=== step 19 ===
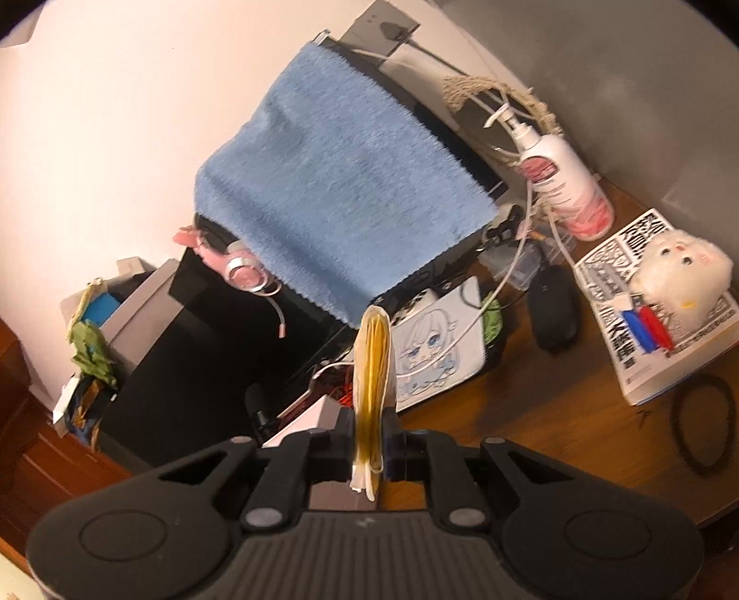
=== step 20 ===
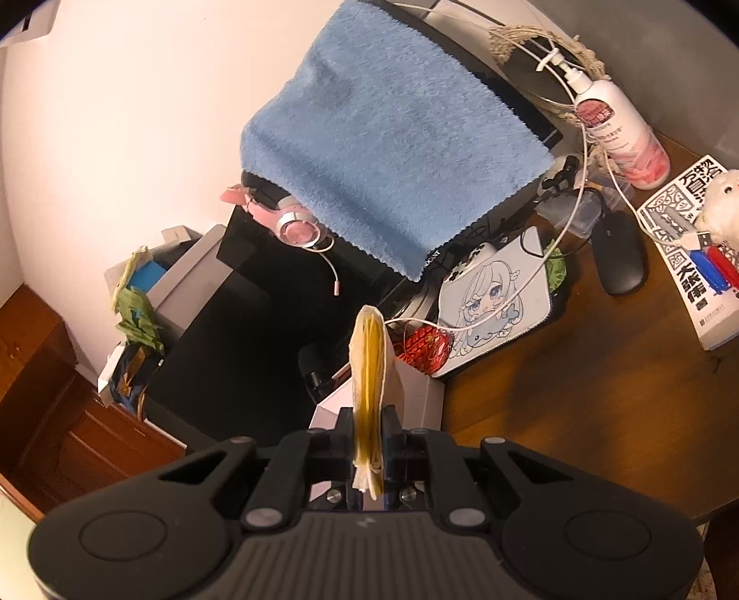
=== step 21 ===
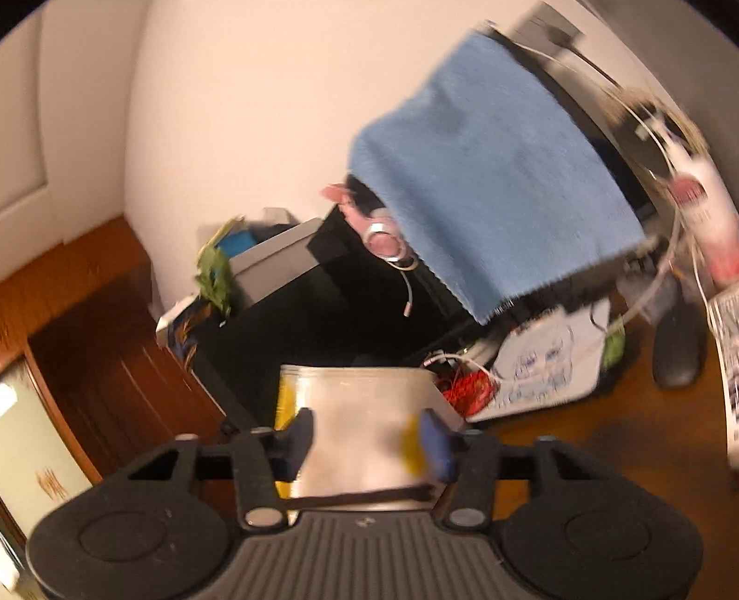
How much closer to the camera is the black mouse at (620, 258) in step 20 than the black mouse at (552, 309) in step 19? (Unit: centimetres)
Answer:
5.5
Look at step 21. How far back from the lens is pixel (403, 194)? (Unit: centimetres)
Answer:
53.5
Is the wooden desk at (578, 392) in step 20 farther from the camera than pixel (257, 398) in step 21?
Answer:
no
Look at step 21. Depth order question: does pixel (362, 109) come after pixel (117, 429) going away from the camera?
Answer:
no
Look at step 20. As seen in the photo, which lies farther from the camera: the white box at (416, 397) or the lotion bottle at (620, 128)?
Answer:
white box
